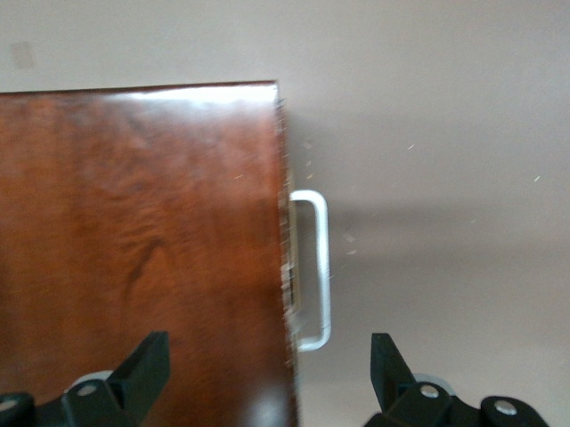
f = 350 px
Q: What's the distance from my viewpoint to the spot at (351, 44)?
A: 439mm
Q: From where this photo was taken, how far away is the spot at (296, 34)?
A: 434mm
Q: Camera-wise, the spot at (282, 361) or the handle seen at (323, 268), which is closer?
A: the spot at (282, 361)
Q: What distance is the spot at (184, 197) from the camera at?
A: 265mm
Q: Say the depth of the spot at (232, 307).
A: 286mm
